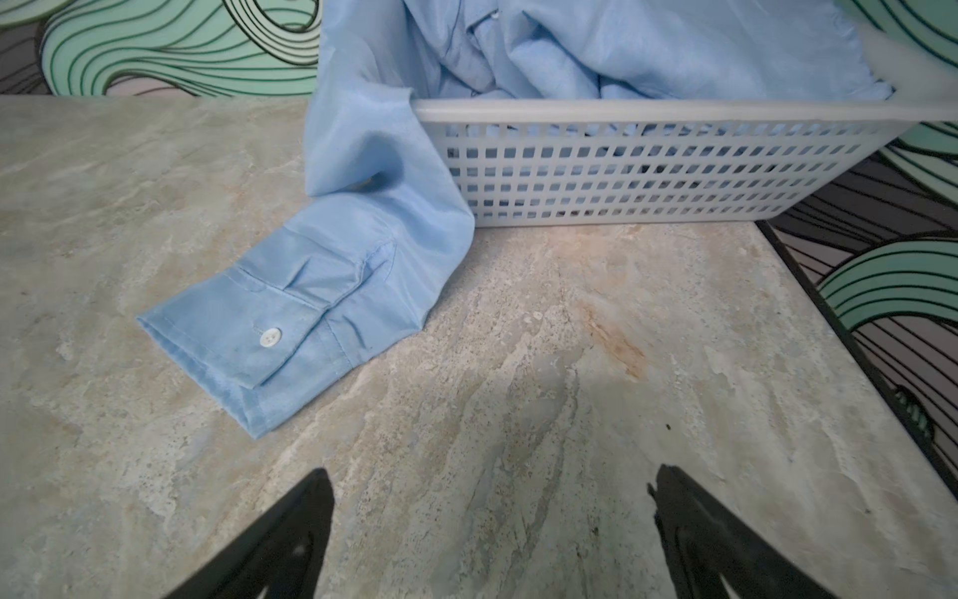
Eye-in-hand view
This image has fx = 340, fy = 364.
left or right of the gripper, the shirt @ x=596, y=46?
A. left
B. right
B.
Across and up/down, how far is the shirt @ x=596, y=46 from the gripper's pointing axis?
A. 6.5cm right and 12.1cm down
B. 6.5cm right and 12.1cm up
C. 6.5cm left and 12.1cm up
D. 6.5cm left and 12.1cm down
B.
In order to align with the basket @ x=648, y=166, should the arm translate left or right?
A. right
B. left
A.
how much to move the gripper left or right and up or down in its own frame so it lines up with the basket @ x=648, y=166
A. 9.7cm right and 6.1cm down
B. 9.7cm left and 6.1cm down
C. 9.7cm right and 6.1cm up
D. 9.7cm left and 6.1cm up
C.
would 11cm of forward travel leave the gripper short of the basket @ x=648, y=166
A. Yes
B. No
A.
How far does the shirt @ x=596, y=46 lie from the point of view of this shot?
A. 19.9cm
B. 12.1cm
A.
